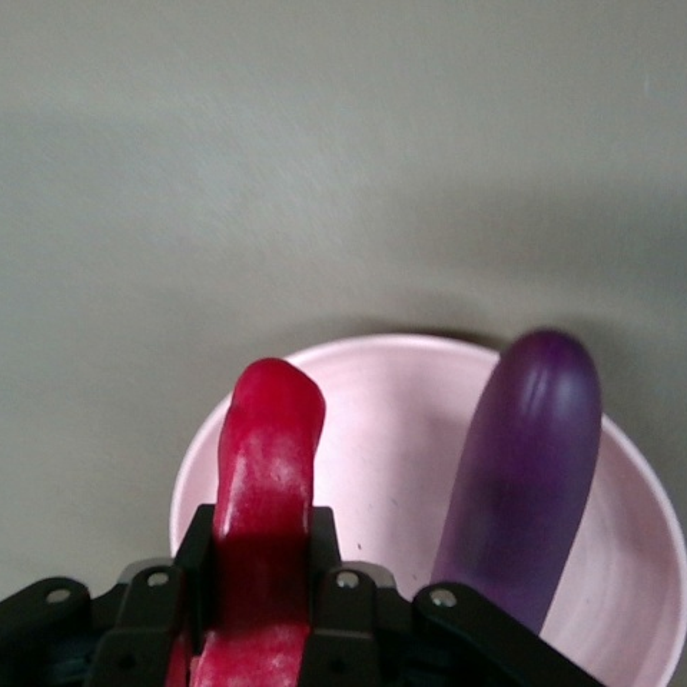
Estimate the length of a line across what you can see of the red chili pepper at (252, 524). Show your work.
Physical size ≈ 2.3 cm
Endpoints: (214, 520), (308, 530)
Size in pixels = √((308 - 214)² + (530 - 520)²) = 95 px
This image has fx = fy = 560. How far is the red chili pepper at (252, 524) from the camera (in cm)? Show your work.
Depth = focal length × physical size / size in pixels = 560 × 2.3 / 95 = 13.6 cm
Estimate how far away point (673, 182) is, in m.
0.188
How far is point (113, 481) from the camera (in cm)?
28.0
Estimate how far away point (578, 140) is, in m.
0.193
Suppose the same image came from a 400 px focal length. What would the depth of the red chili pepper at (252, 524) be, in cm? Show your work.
Depth = focal length × physical size / size in pixels = 400 × 2.3 / 95 = 9.7 cm
